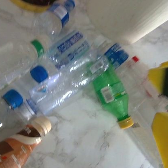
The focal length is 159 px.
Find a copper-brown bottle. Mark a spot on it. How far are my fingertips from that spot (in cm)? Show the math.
Where the fingertips would meet: pixel (72, 119), depth ≈ 9.5 cm
Copper-brown bottle: pixel (19, 144), depth ≈ 23.0 cm
Forward = object depth − fingertip depth = 23.0 − 9.5 = 13.5 cm
Right of the fingertips ≈ -7.7 cm
Down from the fingertips ≈ 7.8 cm
Distance = √(forward² + right² + down²) = √(13.5² + (-7.7)² + 7.8²) = 17.4 cm
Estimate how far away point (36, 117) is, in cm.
29.7
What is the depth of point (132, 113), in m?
0.346
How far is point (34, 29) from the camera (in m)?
0.359
